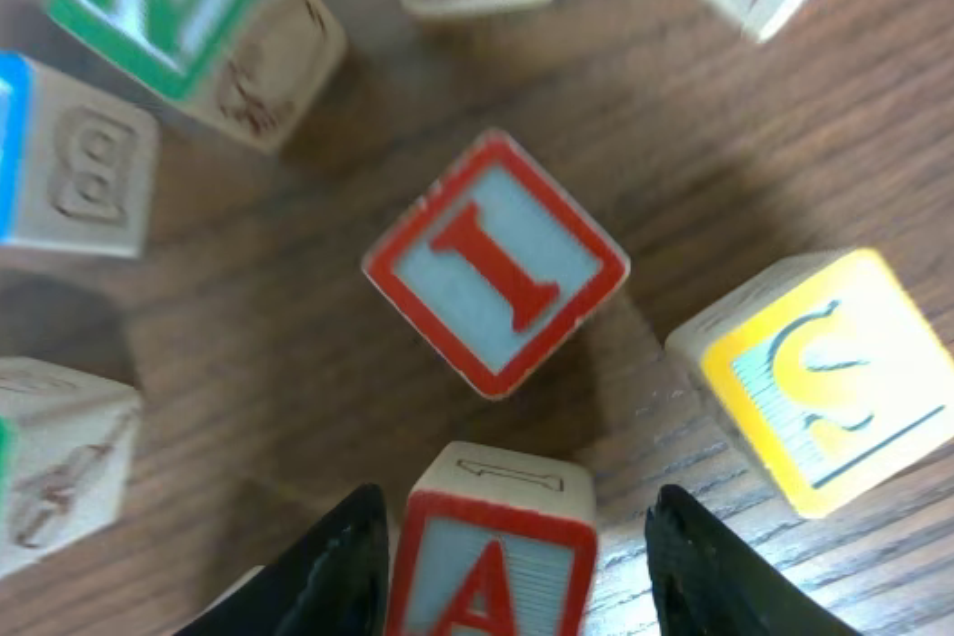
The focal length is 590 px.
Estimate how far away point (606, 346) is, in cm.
11.7
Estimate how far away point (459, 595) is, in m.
0.082
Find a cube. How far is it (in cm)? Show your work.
Pixel: (499, 537)
Edge pixels: (402, 535), (594, 560)
Apparent span = sqrt((594 - 402)^2 + (560 - 535)^2) = 194 px
True span ≈ 2.7 cm
Depth = focal length * true span / apparent span = 590 * 2.7 / 194 = 8.2 cm
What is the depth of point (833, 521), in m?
0.114
